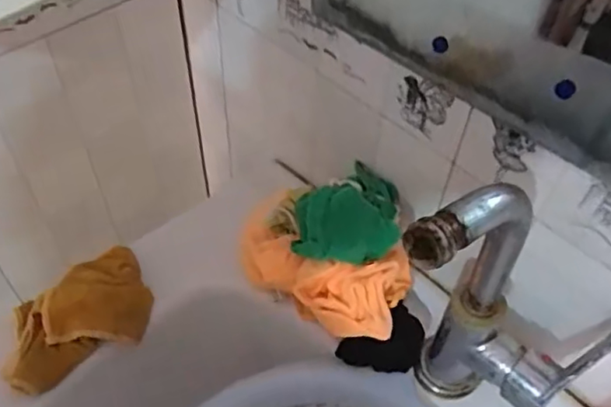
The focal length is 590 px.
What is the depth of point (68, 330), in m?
0.52
